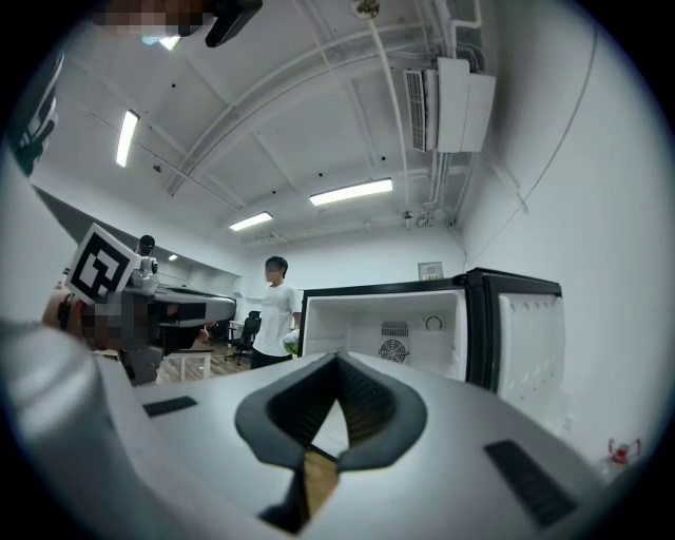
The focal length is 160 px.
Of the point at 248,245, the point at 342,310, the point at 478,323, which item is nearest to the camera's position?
the point at 478,323

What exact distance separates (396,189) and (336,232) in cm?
167.4

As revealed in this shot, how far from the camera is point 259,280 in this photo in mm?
4258

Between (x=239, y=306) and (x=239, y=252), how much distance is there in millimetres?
1625

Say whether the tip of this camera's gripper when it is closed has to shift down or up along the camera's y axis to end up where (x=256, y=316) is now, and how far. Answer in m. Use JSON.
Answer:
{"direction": "down", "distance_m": 0.920}

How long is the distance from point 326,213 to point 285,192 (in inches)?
37.01

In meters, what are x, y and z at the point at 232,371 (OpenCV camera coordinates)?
(-1.851, 1.751, 2.218)

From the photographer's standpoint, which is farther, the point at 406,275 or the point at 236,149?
the point at 406,275

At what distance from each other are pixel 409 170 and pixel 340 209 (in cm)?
153.3

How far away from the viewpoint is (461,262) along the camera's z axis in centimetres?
250.8

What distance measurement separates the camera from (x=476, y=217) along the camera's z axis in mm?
1901

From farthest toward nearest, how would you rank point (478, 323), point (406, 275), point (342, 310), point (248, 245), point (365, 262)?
point (248, 245)
point (365, 262)
point (406, 275)
point (342, 310)
point (478, 323)

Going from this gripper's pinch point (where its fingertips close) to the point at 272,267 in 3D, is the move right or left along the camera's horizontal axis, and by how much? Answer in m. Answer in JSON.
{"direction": "left", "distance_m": 0.559}

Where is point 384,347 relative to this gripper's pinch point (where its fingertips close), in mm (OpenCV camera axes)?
(152, 186, 360)

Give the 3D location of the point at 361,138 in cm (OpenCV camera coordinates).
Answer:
(31.4, -183.9, 181.6)

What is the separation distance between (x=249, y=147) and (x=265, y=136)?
0.345 meters

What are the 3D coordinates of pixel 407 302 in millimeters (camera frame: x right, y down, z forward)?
(147, 65, 321)

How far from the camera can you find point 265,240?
13.567 feet

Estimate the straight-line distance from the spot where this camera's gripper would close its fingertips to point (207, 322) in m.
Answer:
0.153

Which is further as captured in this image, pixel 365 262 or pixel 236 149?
pixel 365 262

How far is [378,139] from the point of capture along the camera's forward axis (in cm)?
180.1

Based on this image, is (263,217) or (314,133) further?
(263,217)

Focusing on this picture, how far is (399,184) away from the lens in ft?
7.574

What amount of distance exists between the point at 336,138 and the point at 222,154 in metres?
1.833

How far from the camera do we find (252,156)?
6.763 ft

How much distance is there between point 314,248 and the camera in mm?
3840

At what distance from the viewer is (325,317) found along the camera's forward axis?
1.558ft
